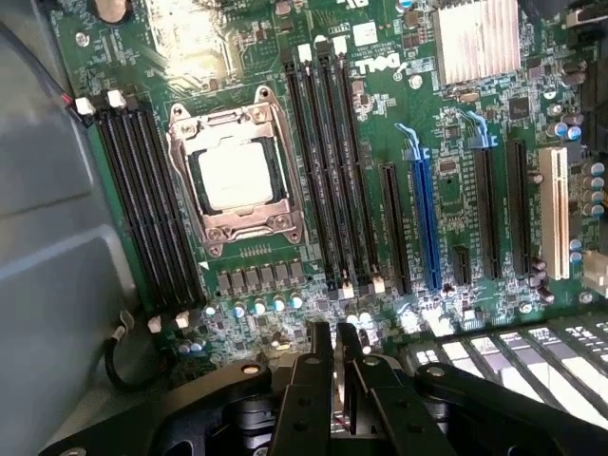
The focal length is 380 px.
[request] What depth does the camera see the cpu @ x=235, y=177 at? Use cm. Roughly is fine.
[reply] I'd estimate 24 centimeters.
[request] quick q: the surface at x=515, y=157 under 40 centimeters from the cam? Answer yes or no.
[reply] Yes.
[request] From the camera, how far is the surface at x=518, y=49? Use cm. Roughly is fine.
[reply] 21 centimeters or so.
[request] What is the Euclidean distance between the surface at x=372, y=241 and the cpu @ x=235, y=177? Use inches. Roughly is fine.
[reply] I'd say 4 inches.
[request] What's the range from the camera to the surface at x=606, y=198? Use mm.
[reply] 239 millimeters or so.
